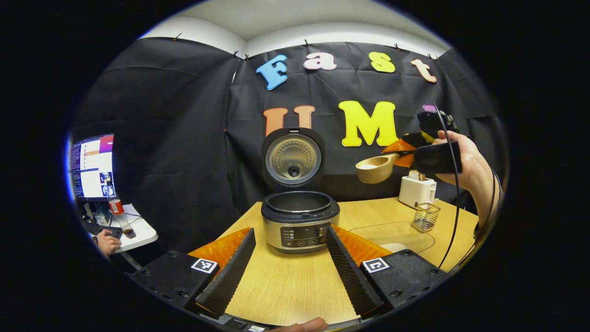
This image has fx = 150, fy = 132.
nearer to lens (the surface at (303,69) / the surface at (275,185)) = The surface at (275,185).
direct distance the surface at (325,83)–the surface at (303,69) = 21 cm.
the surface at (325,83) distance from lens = 72 cm.
